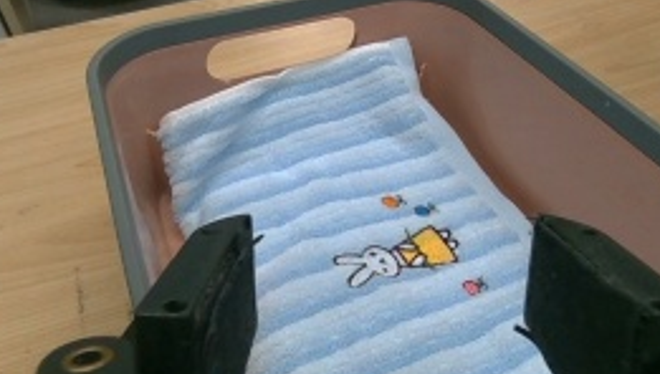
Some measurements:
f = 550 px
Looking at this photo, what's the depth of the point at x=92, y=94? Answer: It's 22.2 cm away.
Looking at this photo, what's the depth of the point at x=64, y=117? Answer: It's 36.2 cm away.
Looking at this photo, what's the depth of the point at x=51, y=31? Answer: It's 44.9 cm away.
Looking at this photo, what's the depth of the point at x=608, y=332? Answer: It's 7.4 cm away.
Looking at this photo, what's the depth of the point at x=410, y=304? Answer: It's 22.6 cm away.
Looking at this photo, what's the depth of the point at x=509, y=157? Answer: It's 28.3 cm away.
